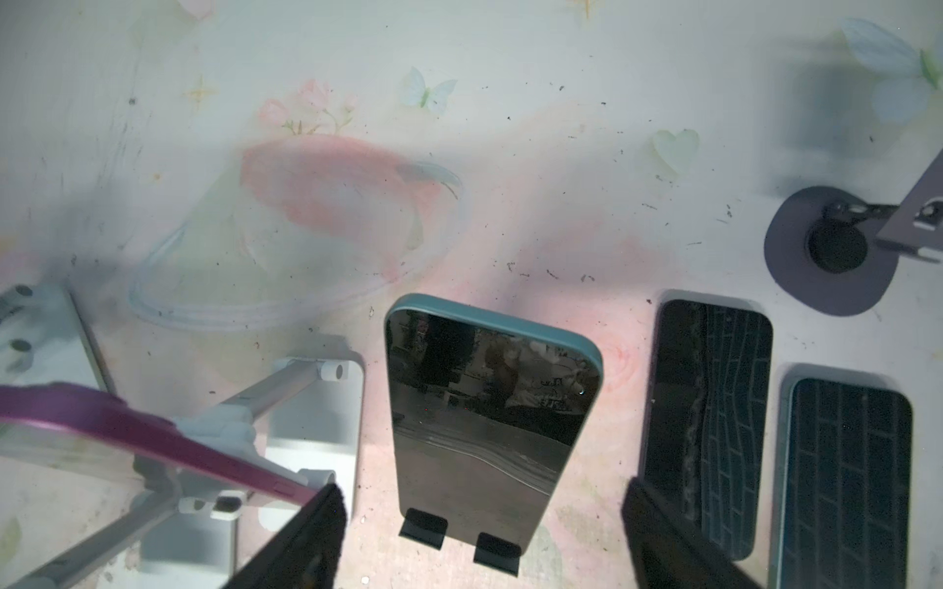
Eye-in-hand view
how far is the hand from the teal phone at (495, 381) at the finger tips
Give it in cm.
3.1
